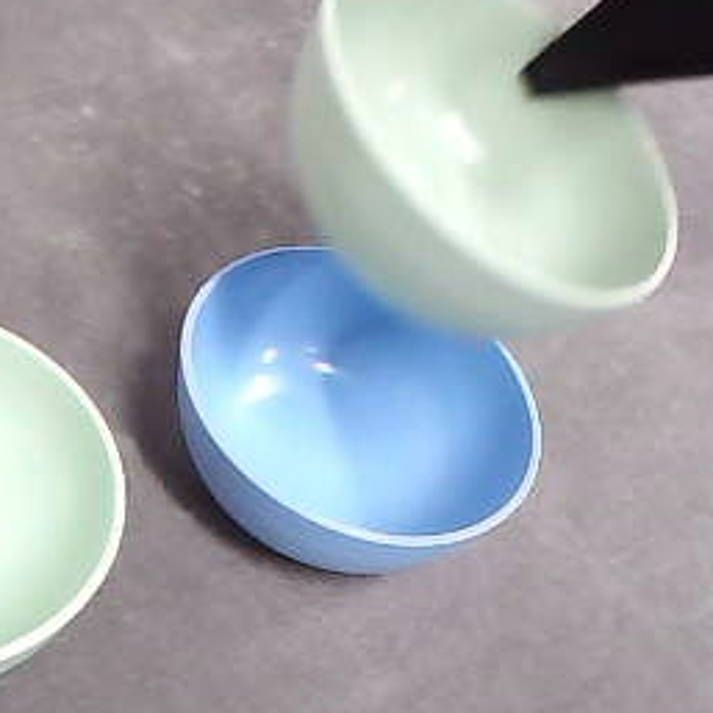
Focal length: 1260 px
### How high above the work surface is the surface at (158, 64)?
0.0 cm.

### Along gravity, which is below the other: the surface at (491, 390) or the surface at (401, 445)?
The surface at (401, 445).

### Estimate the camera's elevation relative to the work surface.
36.2 cm.

